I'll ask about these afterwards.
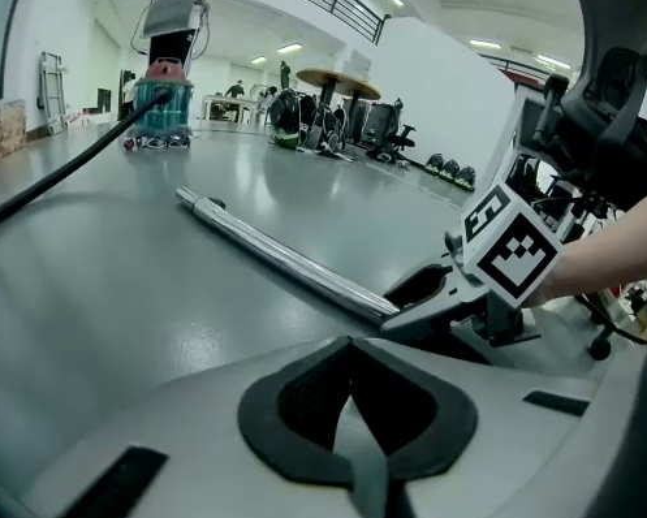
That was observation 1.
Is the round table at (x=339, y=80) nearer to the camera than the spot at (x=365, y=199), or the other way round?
the spot at (x=365, y=199)

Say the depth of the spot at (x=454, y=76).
2.39 metres

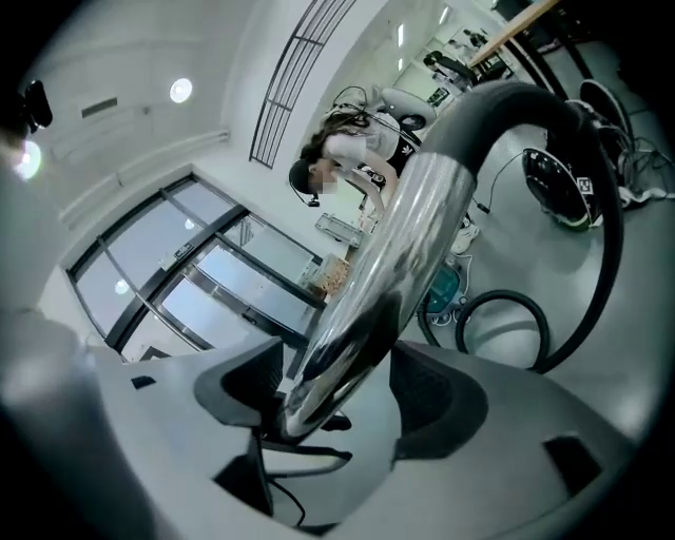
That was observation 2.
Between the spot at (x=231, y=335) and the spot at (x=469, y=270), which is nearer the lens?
the spot at (x=469, y=270)

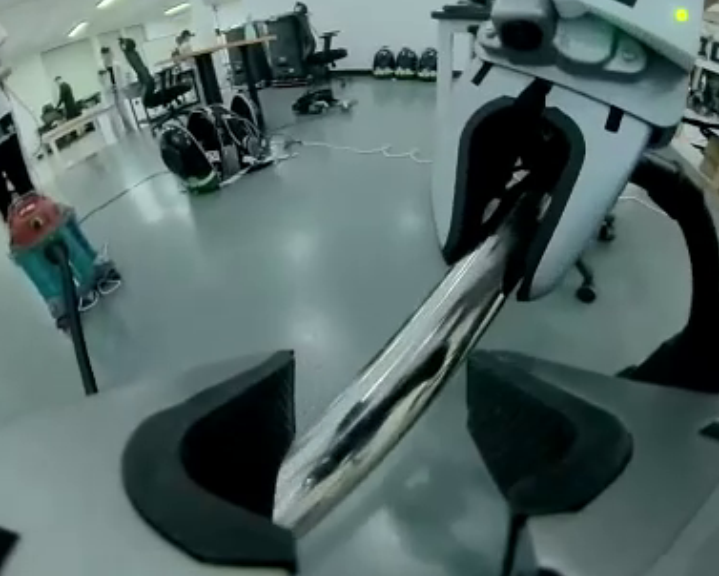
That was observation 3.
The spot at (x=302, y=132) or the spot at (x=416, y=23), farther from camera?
the spot at (x=416, y=23)

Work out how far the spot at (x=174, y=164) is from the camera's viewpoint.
1.30 metres

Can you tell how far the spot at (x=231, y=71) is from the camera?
3.65 metres

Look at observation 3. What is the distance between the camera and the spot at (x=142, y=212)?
1.46 metres

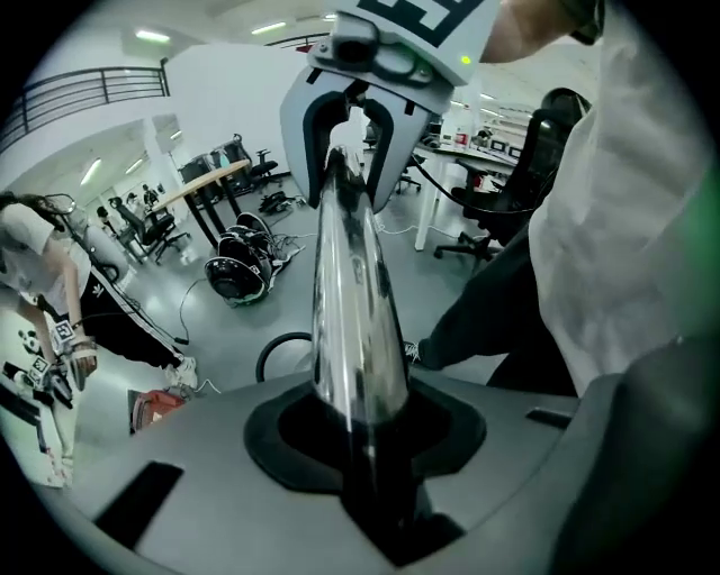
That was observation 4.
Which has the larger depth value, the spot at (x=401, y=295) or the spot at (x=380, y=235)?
the spot at (x=380, y=235)

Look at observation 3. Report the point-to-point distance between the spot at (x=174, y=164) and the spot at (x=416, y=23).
3.64 metres

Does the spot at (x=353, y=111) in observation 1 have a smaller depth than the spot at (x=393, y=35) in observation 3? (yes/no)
yes

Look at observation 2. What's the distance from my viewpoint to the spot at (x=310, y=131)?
2.94 metres

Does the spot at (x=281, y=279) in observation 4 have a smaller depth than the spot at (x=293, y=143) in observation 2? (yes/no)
yes

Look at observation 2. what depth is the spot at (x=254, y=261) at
2.77 metres

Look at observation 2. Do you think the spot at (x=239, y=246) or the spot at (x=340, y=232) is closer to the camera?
the spot at (x=239, y=246)

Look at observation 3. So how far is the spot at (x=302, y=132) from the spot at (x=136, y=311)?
1.72 metres

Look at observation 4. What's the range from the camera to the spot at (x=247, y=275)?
0.89 metres

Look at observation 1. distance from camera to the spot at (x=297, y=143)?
1.28 metres

